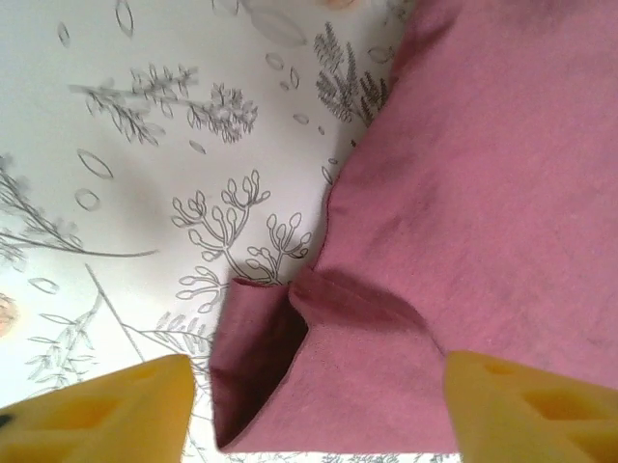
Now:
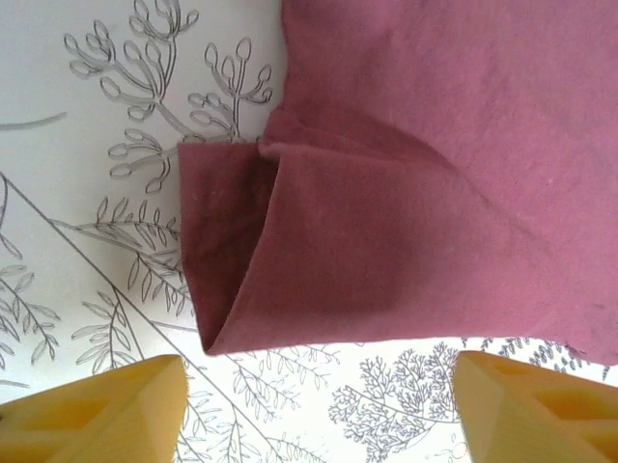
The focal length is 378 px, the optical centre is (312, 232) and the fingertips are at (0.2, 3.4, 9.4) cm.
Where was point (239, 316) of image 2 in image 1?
[252, 431]
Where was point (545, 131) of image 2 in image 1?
[492, 302]
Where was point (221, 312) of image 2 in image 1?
[234, 414]
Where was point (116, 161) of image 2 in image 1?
[183, 288]
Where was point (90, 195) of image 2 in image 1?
[157, 309]
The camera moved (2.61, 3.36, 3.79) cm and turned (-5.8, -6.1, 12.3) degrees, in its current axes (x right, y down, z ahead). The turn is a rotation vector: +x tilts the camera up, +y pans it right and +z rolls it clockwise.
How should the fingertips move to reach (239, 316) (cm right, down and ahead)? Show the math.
Match in image 1: (252, 431)
Lens distortion: small
Without the rotation = (252, 431) rotated by (5.8, 6.1, -12.3) degrees = (332, 387)
Disparity in x = 332 - 239 = 93 px
Pixels from centre = 332 - 312 = 20 px
Depth = (focal length * move right - pixels from centre * move ahead) / disparity = (378 * 2.61 - 20 * 3.79) / 93 = (986.58 - 75.8) / 93 = 910.78 / 93 = 9.8 cm
Right of the camera = (x - centre x) * depth / focal length = (239 - 312) * 9.8 / 378 = -1.9 cm
Down from the camera = (y - centre y) * depth / focal length = (316 - 232) * 9.8 / 378 = 2.2 cm
From the fingertips = (right, down, depth) - fingertips = (-1.9, 2.2, 9.8) - (0.2, 3.4, 9.4) = (-2.1, -1.2, 0.4) cm
If I closed now, would that point be between the fingertips? maybe
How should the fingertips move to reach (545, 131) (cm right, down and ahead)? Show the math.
Match in image 1: (492, 302)
Lens distortion: small
Without the rotation = (492, 302) rotated by (5.8, 6.1, -12.3) degrees = (550, 220)
Disparity in y = 220 - 131 = 89 px
Pixels from centre = 220 - 232 = -12 px
Depth = (focal length * move down - pixels from centre * move ahead) / disparity = (378 * 3.36 - (-12) * 3.79) / 89 = (1270.08 - (-45.48)) / 89 = 1315.56 / 89 = 14.8 cm
Right of the camera = (x - centre x) * depth / focal length = (545 - 312) * 14.8 / 378 = 9.1 cm
Down from the camera = (y - centre y) * depth / focal length = (131 - 232) * 14.8 / 378 = -4.0 cm
From the fingertips = (right, down, depth) - fingertips = (9.1, -4.0, 14.8) - (0.2, 3.4, 9.4) = (8.9, -7.4, 5.4) cm
If I closed now, would that point be between the fingertips? no
